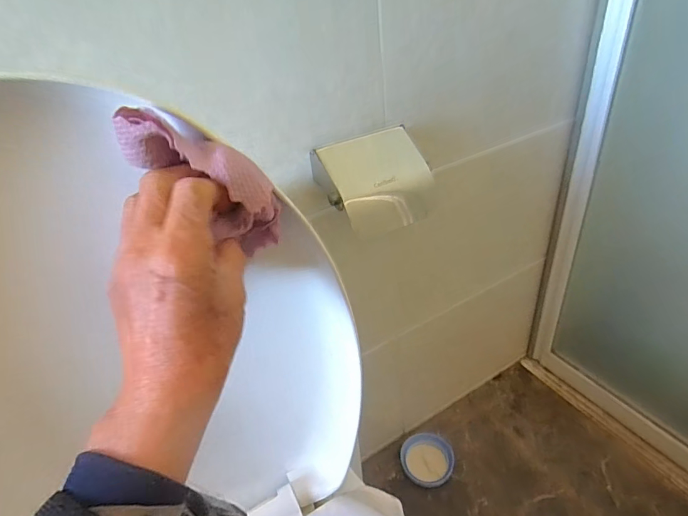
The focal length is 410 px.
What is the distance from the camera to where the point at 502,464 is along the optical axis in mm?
854

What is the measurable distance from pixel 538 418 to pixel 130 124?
990 millimetres

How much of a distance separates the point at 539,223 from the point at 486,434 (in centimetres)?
47.3

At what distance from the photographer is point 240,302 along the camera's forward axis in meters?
0.248

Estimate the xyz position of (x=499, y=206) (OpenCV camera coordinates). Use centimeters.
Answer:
(28.2, -9.4, 75.1)

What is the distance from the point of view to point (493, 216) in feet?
2.481

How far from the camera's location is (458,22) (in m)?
0.508

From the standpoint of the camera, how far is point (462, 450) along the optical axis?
0.885 m

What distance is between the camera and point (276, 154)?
0.477 meters

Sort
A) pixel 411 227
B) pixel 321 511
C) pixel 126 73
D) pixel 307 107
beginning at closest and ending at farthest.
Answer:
pixel 126 73 → pixel 321 511 → pixel 307 107 → pixel 411 227

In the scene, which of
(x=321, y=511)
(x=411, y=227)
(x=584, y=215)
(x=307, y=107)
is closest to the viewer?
(x=321, y=511)

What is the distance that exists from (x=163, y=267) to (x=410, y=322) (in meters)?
0.594

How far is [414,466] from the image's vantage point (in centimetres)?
85.6

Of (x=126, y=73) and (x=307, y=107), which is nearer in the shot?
(x=126, y=73)

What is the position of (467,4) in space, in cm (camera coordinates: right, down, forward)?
(15.0, -30.7, 49.9)

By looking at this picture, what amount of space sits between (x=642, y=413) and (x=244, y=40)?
3.254 ft

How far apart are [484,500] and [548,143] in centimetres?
67.9

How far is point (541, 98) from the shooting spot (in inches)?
26.26

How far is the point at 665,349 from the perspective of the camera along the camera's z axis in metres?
0.811

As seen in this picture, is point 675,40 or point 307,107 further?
point 675,40

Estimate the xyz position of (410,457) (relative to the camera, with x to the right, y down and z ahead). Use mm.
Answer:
(138, 418, 865)

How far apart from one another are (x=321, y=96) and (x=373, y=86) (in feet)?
0.230

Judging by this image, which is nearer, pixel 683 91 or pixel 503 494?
pixel 683 91
